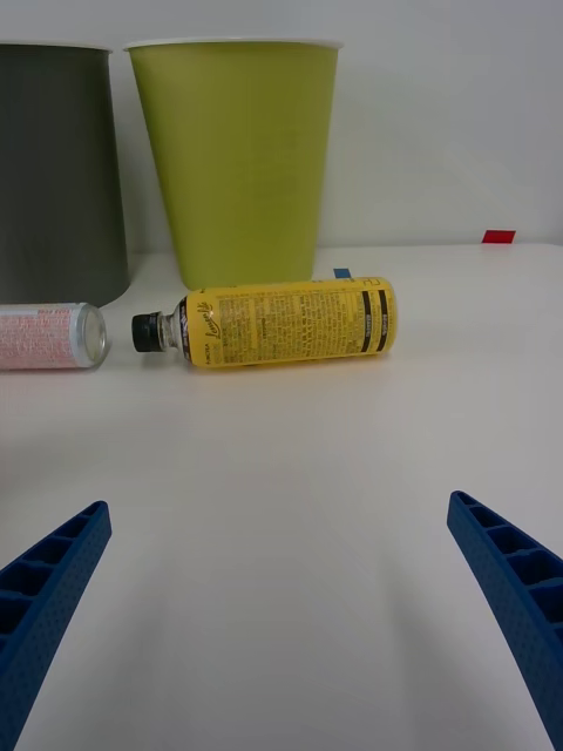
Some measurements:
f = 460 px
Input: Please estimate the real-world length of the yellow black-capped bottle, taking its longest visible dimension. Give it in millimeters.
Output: Around 203 millimetres.
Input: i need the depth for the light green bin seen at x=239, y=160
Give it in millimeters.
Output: Around 410 millimetres.
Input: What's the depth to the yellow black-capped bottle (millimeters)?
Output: Around 344 millimetres.
